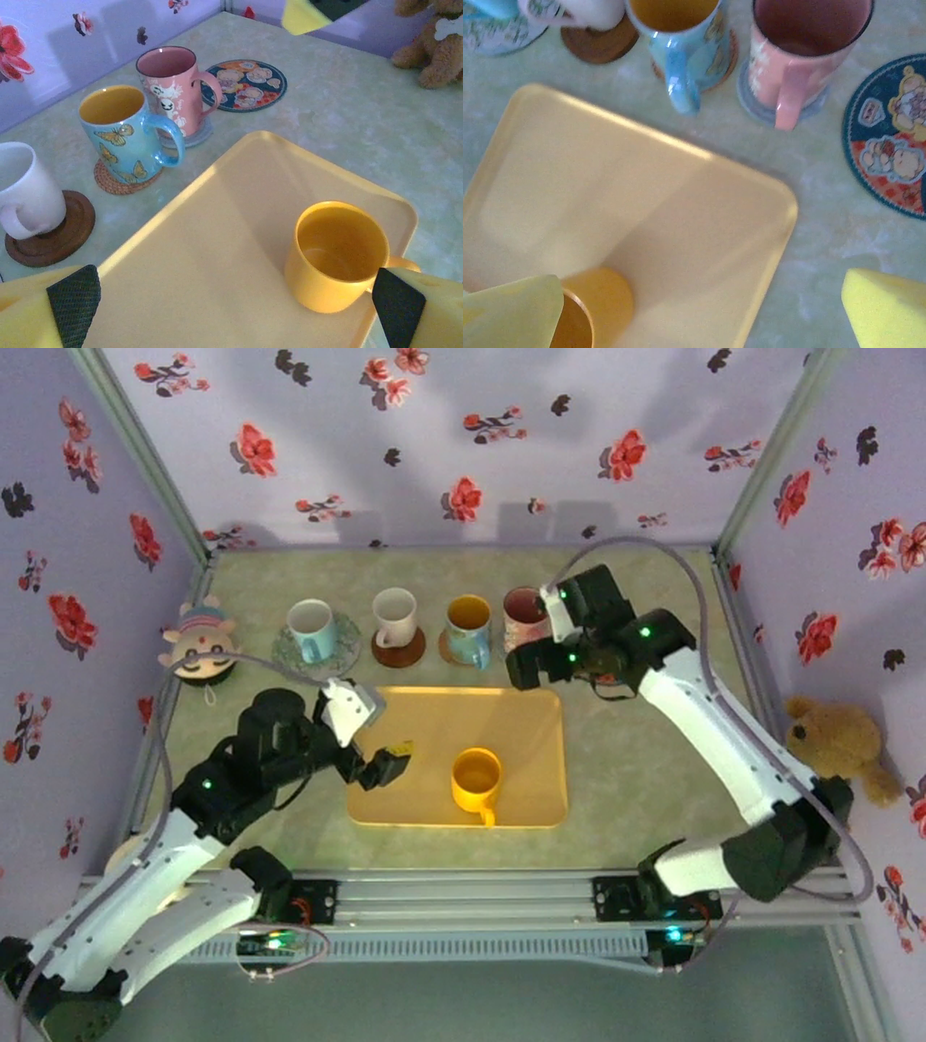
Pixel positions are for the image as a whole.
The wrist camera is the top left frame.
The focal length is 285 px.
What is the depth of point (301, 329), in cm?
29.0
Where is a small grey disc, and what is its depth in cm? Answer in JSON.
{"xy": [201, 137], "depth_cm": 47.3}
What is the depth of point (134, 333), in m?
0.29
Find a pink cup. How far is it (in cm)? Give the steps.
Location: (174, 83)
Endpoints: (146, 52), (204, 116)
Apparent span = √((204 - 146)² + (116 - 52)²) = 86 px
Real span ≈ 12.6 cm
Distance = focal length · real span / apparent span = 285 · 12.6 / 86 = 41.8 cm
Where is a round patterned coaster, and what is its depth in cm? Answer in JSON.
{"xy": [244, 85], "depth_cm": 57.2}
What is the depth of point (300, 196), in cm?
39.5
